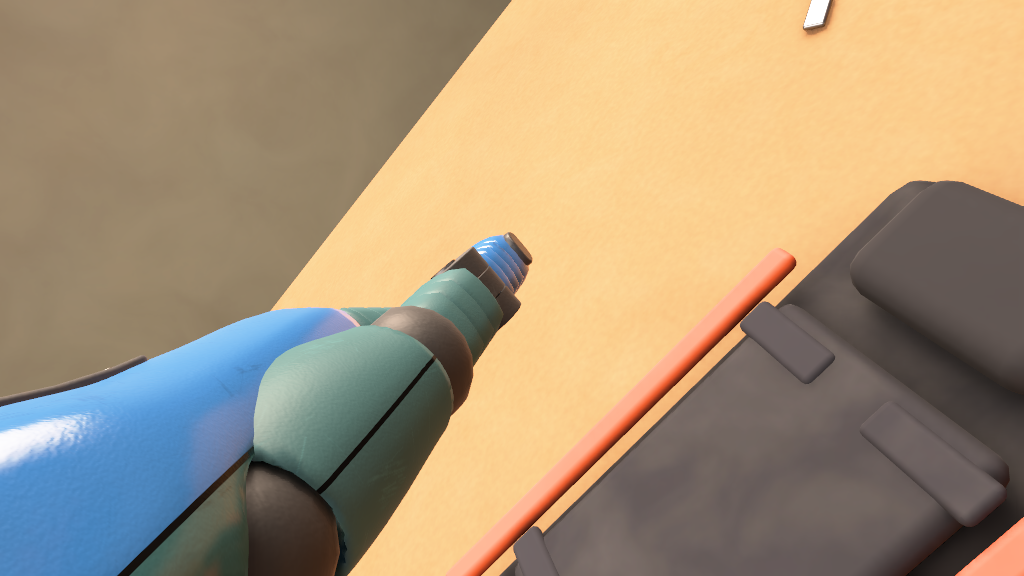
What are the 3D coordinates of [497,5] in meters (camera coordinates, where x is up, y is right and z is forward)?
(1.122, -0.058, 2.799)

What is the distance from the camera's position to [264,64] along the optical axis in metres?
2.513

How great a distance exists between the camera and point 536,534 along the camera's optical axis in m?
0.310

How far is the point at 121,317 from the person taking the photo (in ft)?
8.495

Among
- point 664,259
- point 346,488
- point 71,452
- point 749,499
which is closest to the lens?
point 71,452

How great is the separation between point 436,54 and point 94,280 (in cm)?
150.6

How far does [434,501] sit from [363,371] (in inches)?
14.66

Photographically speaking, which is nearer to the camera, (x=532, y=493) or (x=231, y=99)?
(x=532, y=493)

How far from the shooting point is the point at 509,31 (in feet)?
2.661

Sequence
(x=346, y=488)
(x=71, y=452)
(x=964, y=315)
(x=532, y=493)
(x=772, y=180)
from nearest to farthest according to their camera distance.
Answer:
(x=71, y=452)
(x=346, y=488)
(x=964, y=315)
(x=532, y=493)
(x=772, y=180)

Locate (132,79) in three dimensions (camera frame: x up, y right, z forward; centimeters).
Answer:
(69.7, -126.9, 235.9)

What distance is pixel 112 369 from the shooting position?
0.302 ft

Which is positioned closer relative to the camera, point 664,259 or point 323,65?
point 664,259

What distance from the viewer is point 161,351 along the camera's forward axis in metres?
2.690

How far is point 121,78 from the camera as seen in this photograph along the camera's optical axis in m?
2.344

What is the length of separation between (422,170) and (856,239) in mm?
536

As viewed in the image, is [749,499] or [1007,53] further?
[1007,53]

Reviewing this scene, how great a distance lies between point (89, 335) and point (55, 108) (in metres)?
0.805

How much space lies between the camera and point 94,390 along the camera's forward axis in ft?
0.257

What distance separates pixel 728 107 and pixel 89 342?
107.01 inches

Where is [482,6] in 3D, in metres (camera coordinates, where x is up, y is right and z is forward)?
(1.108, -0.116, 2.775)

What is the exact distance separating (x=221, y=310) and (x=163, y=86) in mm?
844

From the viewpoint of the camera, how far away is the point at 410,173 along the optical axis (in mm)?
786
